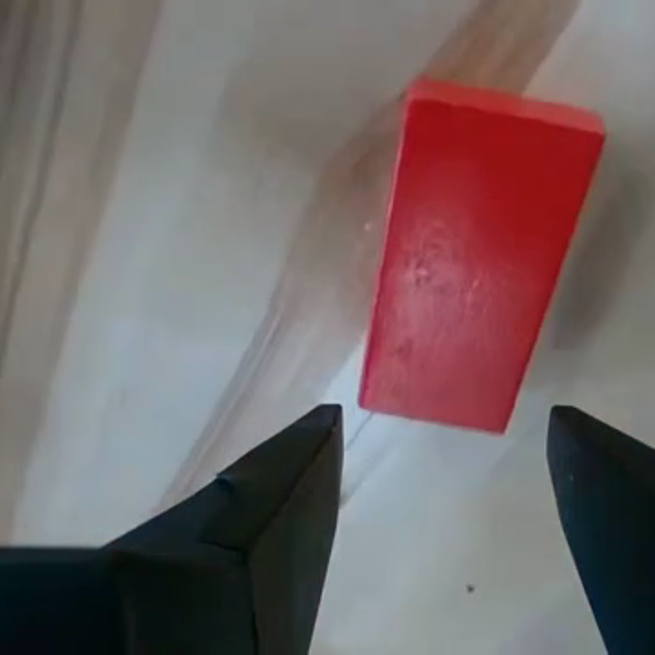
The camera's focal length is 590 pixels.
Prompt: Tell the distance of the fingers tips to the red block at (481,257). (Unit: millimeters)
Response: 34 mm

